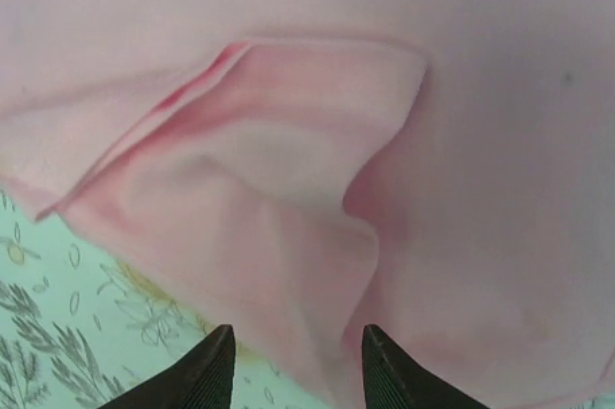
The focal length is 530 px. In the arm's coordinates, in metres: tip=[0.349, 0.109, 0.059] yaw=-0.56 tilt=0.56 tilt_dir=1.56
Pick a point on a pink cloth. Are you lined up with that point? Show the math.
Pink cloth: at (215, 104)
Spot straight below the gripper: (338, 274)
Error right in the image ~ -0.041 m
Error up in the image ~ 0.058 m
Image right, in the arm's axes = (cos(yaw), sin(yaw)) = (cos(-0.56), sin(-0.56)) = (0.847, -0.531)
Image up, in the arm's axes = (-sin(yaw), cos(yaw)) = (0.531, 0.847)
Move = error right * image right + error up * image up = -0.041 * (0.847, -0.531) + 0.058 * (0.531, 0.847) = (-0.004, 0.071) m
New position = tip + move = (0.349, 0.109) + (-0.004, 0.071) = (0.345, 0.180) m
Length of the move = sqrt((-0.004)**2 + 0.071**2) = 0.071 m
Lined up (within 0.02 m)? 0.071 >= 0.02, so no
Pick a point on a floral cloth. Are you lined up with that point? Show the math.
Floral cloth: at (10, 328)
Spot straight below the gripper: (338, 274)
Error right in the image ~ -0.168 m
Error up in the image ~ -0.054 m
Image right, in the arm's axes = (cos(yaw), sin(yaw)) = (cos(-0.56), sin(-0.56)) = (0.847, -0.531)
Image up, in the arm's axes = (-sin(yaw), cos(yaw)) = (0.531, 0.847)
Move = error right * image right + error up * image up = -0.168 * (0.847, -0.531) + (-0.054) * (0.531, 0.847) = (-0.171, 0.043) m
New position = tip + move = (0.349, 0.109) + (-0.171, 0.043) = (0.178, 0.152) m
Length of the move = sqrt((-0.171)**2 + 0.043**2) = 0.176 m
Lined up (within 0.02 m)? 0.176 >= 0.02, so no
